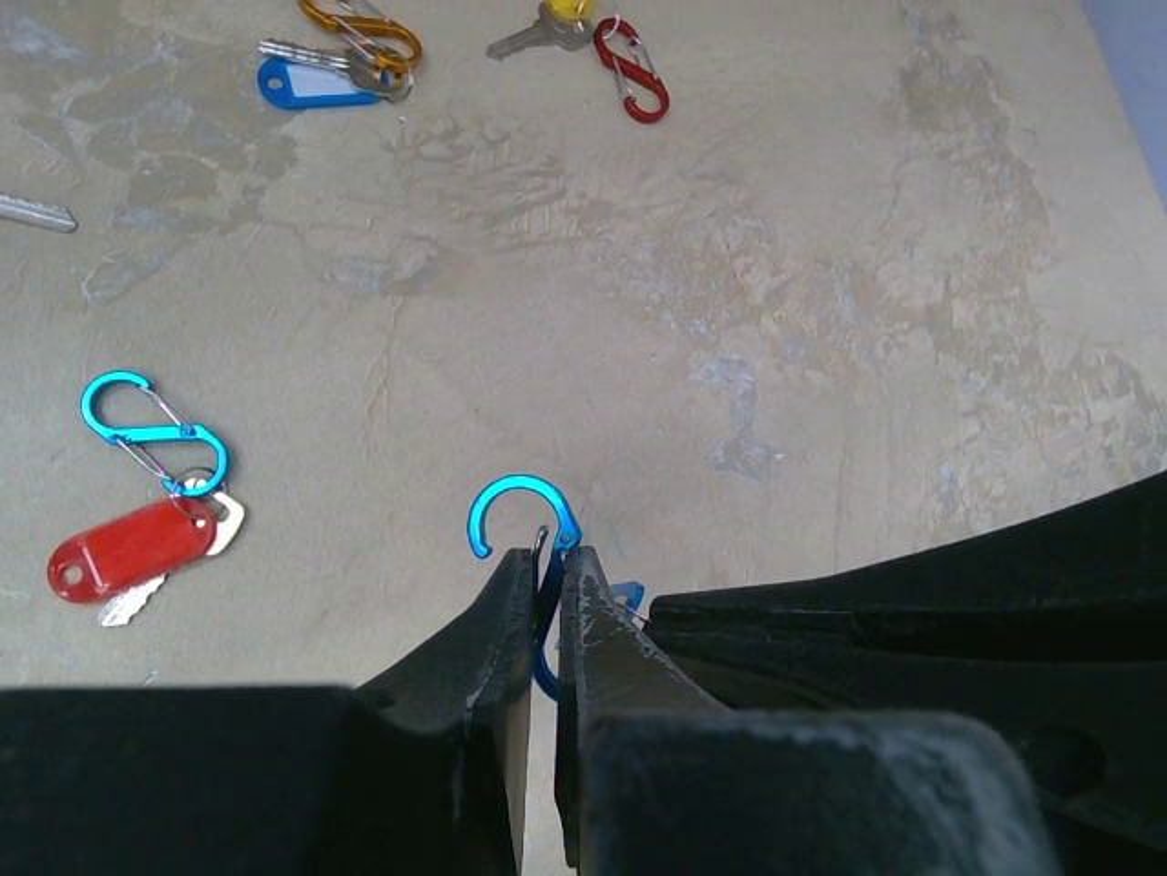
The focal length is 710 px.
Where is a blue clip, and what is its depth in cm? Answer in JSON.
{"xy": [128, 437], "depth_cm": 22.9}
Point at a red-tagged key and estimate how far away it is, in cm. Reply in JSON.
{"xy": [168, 533], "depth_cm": 22.8}
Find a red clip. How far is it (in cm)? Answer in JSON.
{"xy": [639, 68], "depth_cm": 32.2}
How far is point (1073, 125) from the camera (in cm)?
42.8
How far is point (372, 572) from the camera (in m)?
0.25
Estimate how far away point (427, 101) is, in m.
0.29
